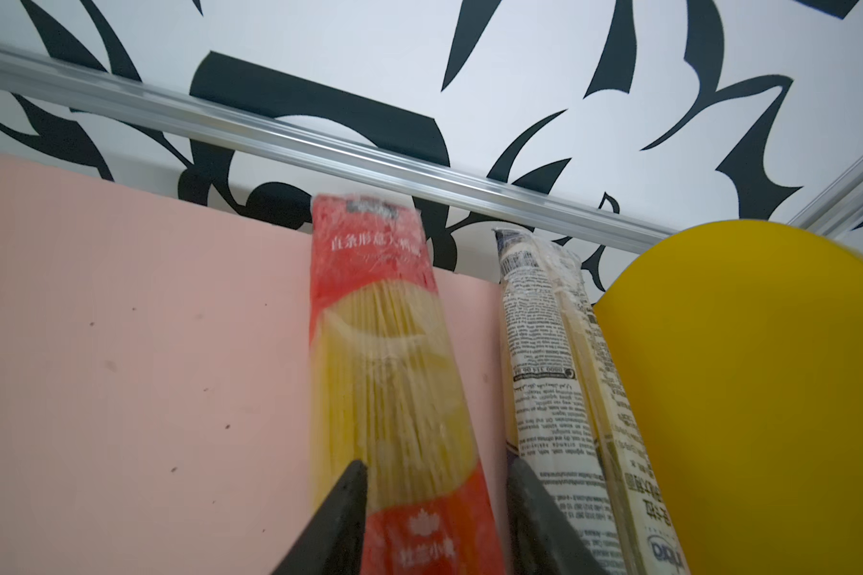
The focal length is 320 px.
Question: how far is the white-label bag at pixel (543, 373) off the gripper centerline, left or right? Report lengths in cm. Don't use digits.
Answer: six centimetres right

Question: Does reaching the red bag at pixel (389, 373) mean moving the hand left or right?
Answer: left

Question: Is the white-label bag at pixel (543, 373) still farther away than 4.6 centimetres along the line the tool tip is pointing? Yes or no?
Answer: yes

